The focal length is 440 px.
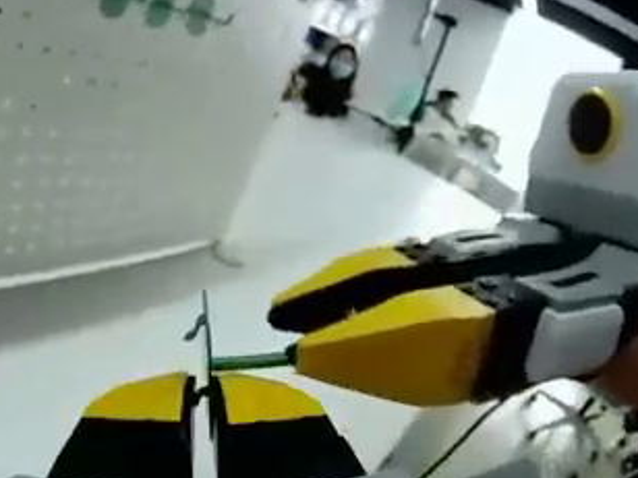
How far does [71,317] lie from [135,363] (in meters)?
0.083

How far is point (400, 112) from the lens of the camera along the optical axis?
7.816 feet

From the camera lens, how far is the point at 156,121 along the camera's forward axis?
42.1 centimetres

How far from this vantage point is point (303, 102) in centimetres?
229.5

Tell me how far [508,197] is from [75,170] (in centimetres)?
315.3

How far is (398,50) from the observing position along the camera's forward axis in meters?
5.109

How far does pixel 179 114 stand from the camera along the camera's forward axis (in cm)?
44.5

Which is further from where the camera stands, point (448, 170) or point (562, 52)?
point (562, 52)

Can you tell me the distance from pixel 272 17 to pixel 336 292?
0.437 meters

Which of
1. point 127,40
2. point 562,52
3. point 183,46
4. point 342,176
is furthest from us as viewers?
point 562,52

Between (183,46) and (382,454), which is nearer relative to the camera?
(183,46)

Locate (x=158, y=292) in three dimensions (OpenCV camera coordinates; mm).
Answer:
(-188, 68, 499)

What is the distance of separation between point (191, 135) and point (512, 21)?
5.751 metres

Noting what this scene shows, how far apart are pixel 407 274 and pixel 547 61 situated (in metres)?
5.836

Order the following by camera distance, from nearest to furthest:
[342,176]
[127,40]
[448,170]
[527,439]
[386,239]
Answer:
[127,40] < [386,239] < [342,176] < [527,439] < [448,170]

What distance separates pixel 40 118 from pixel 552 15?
19.893 feet

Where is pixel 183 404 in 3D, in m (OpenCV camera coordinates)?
(-0.027, 0.037, 0.088)

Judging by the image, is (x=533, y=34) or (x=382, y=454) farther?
(x=533, y=34)

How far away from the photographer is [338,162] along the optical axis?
4.702 ft

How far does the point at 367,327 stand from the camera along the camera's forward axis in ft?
0.358

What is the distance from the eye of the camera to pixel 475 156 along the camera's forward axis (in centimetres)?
372.4

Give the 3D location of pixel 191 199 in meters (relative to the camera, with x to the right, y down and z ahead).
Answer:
(-0.164, -0.050, 0.549)

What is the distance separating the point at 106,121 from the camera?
1.210 ft
